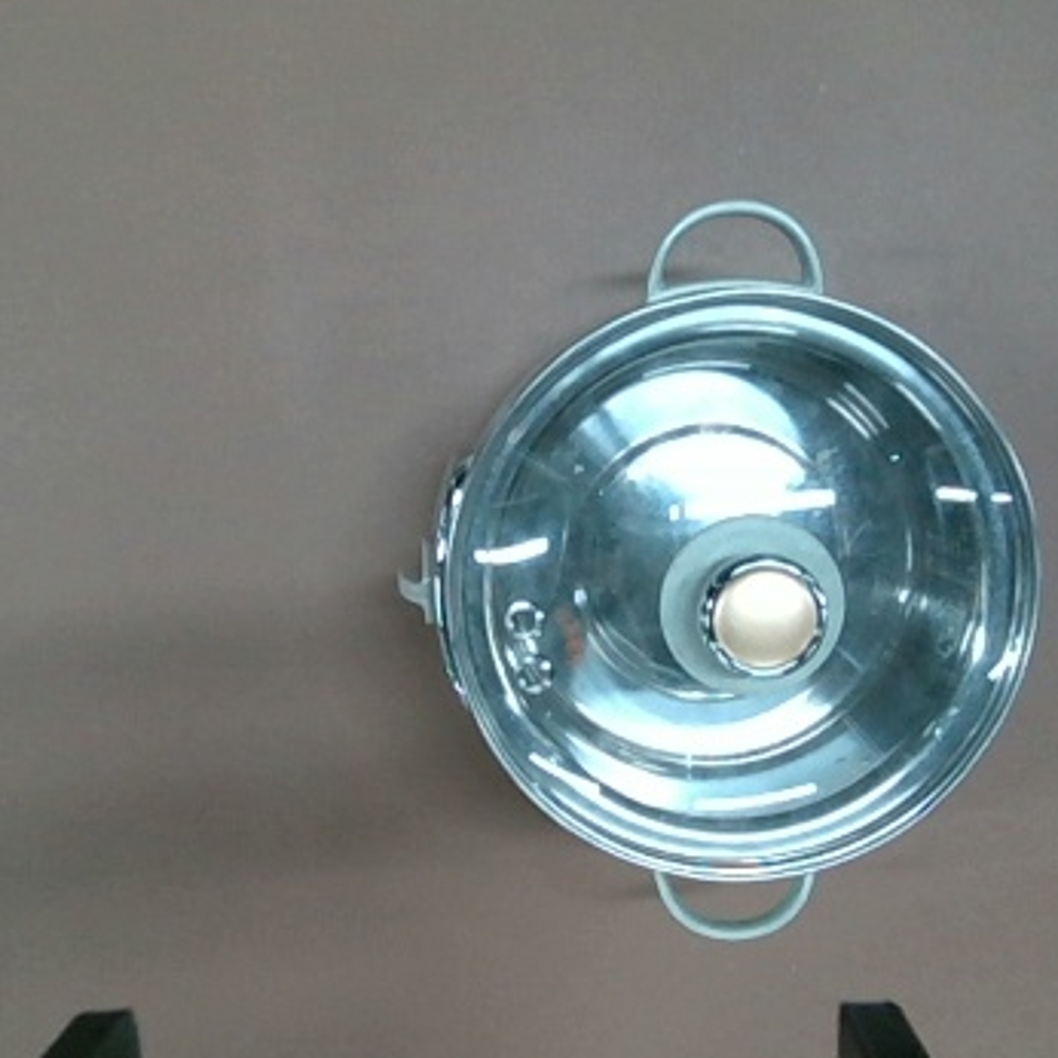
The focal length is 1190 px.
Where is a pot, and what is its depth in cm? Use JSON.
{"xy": [729, 582], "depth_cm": 44.2}
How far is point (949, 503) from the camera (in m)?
0.53
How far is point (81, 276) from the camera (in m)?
0.58
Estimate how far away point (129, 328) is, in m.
0.58
